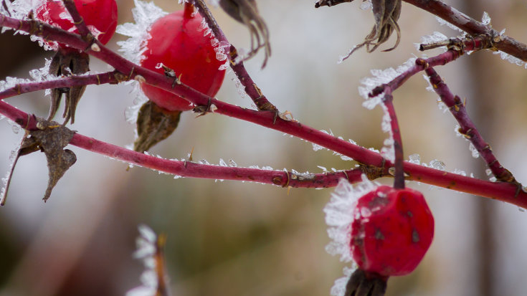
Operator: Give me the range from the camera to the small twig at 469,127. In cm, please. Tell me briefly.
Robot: It's about 13.2 cm away.
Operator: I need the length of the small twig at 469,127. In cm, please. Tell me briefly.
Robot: Best guess, 2.7 cm.
